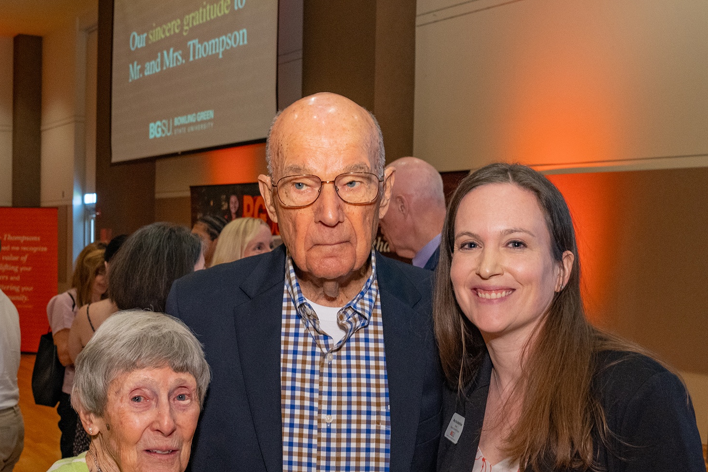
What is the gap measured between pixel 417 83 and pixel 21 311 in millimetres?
8093

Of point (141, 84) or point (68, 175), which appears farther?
point (68, 175)

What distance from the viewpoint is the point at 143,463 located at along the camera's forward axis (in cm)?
140

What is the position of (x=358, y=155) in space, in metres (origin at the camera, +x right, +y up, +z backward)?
(0.01, 0.15, -1.60)

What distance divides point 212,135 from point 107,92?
3293mm

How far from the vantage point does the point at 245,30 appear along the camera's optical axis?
26.5 ft

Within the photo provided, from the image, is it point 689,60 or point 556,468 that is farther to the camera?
point 689,60

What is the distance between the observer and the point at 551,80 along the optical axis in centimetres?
639

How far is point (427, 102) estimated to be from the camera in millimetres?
7371

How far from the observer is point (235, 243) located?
417 centimetres

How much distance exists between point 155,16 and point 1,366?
275 inches

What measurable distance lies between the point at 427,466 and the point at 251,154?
8110 mm

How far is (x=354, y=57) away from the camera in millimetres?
7337

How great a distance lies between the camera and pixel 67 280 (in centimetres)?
1405

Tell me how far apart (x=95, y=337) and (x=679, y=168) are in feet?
16.1

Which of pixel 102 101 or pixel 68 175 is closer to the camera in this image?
pixel 102 101

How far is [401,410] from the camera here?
1565 millimetres

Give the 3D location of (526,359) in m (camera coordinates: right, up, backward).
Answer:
(0.29, -0.21, -1.45)

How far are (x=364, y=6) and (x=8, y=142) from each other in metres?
10.3

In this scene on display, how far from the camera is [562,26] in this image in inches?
249

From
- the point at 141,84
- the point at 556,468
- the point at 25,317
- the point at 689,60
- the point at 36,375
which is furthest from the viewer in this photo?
the point at 25,317

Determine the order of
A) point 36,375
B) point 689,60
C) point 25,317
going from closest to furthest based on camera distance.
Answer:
point 36,375, point 689,60, point 25,317

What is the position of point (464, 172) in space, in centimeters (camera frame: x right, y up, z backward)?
(86, 49, -687)
